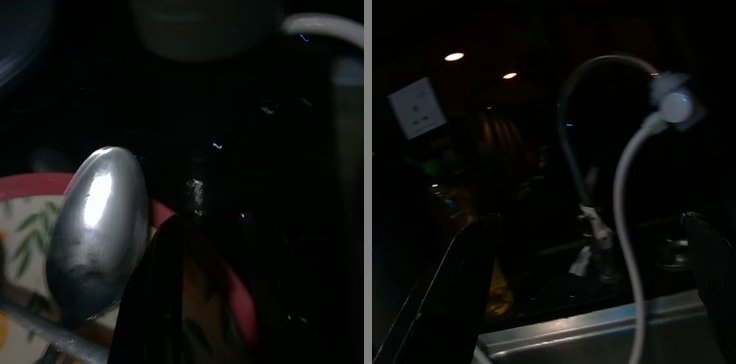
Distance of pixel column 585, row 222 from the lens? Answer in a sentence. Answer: The camera's distance to pixel column 585, row 222 comes out to 40.9 centimeters.
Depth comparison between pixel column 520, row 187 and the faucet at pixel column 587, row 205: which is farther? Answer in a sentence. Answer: Between pixel column 520, row 187 and the faucet at pixel column 587, row 205, the more distant from the lens is pixel column 520, row 187.
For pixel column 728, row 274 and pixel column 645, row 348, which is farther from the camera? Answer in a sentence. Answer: In terms of distance to the camera, between pixel column 728, row 274 and pixel column 645, row 348 the larger belongs to pixel column 645, row 348.
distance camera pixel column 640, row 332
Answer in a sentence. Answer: The camera depth at pixel column 640, row 332 is 38.2 centimeters.
